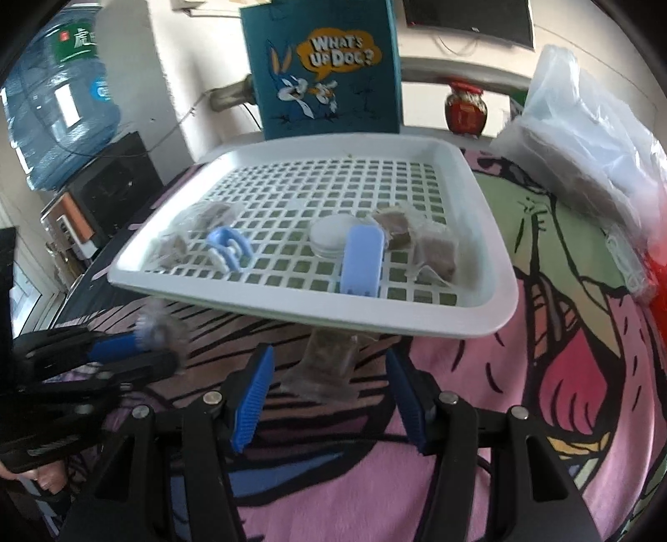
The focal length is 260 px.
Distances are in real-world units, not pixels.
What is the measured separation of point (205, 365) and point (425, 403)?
132 millimetres

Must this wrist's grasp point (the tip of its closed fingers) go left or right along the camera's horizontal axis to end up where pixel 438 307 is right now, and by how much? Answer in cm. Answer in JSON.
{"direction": "right", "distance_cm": 4.7}

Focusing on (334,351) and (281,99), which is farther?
(281,99)

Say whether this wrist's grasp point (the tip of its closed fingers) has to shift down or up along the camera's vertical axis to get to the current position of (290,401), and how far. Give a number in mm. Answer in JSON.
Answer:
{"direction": "down", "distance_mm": 27}

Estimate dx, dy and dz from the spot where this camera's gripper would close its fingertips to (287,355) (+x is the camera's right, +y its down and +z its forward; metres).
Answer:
(-0.026, 0.006, 0.014)

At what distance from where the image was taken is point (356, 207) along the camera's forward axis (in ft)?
0.693

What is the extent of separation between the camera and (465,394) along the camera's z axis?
0.111 m

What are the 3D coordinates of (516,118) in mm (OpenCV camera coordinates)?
(280, -246, 248)

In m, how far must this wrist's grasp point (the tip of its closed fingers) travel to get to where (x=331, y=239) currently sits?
0.076

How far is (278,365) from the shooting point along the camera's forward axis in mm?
139

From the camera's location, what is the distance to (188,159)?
45.7 cm

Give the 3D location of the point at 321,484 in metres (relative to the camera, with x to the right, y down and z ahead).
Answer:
(-0.004, 0.095, 0.093)

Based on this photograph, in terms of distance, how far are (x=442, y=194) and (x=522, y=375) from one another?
0.171 metres

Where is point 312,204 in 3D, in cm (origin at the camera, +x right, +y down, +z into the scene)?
(-1.7, -7.0, 22.4)

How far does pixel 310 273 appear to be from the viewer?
0.166 meters

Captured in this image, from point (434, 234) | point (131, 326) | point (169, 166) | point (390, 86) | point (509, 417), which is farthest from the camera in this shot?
point (169, 166)

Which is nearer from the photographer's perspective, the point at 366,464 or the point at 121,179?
the point at 366,464

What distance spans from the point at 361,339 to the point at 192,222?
0.181 meters

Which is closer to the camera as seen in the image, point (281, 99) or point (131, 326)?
point (131, 326)

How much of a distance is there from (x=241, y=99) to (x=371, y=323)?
590 mm

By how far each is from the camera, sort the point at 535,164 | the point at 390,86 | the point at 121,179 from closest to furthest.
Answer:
the point at 535,164
the point at 390,86
the point at 121,179

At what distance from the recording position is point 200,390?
132mm

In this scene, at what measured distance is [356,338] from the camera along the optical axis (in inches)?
4.91

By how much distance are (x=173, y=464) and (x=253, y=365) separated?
0.304 ft

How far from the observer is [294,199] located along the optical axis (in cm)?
23.4

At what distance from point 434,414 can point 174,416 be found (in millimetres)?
87

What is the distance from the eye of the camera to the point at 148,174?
42.2 centimetres
